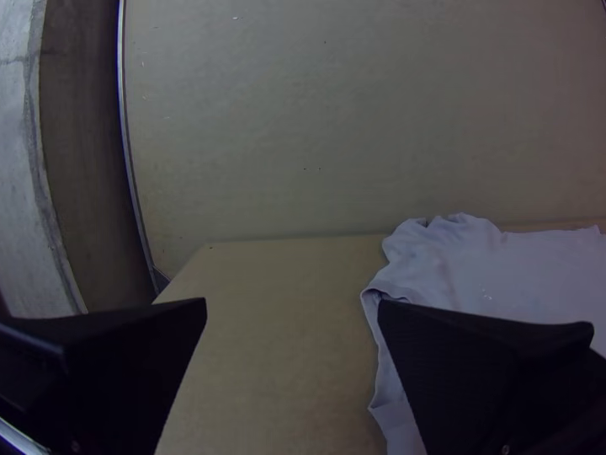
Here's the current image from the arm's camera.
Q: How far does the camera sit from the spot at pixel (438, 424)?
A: 6.1 centimetres
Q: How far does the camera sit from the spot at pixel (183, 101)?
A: 52.2 centimetres
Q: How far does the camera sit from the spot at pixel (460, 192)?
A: 55.1 centimetres
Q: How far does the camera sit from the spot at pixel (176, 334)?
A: 7.5 centimetres
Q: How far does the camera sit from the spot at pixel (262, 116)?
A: 53.1 centimetres
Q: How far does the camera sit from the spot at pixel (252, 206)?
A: 59.1 centimetres
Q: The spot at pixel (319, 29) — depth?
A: 46.9 centimetres
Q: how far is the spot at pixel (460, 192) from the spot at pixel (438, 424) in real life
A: 58.7 centimetres
